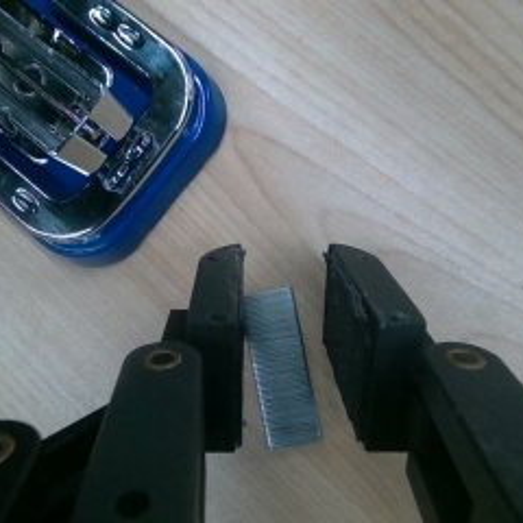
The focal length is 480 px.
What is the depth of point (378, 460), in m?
0.112
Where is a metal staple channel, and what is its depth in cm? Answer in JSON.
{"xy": [273, 321], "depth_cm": 9.5}
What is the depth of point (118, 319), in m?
0.119
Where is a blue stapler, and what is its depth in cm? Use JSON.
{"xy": [57, 101], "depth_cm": 10.1}
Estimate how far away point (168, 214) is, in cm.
12.0
